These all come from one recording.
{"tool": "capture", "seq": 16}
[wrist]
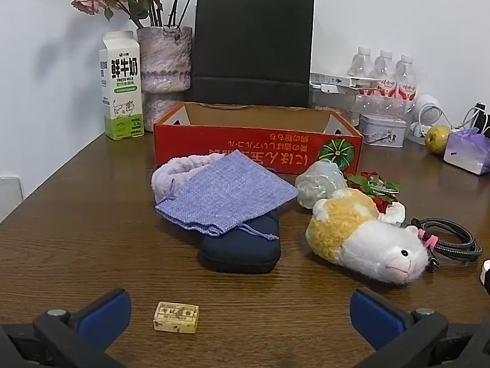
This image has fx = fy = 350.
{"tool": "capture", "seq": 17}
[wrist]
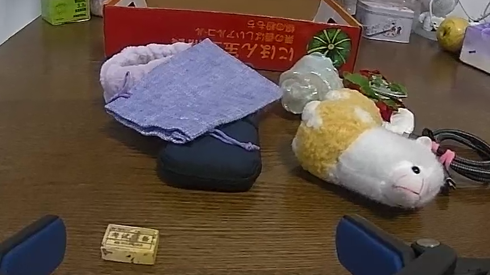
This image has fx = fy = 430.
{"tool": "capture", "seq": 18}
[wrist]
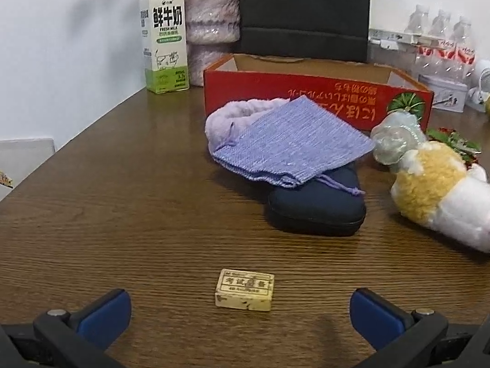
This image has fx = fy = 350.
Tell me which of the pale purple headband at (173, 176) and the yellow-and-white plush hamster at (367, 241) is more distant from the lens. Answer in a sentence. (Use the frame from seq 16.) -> I think the pale purple headband.
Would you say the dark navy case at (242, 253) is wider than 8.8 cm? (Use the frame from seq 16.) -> no
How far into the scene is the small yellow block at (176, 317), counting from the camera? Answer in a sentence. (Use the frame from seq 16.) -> I'd estimate 23.6 cm.
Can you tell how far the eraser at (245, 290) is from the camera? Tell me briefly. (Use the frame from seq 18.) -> Around 18.3 cm.
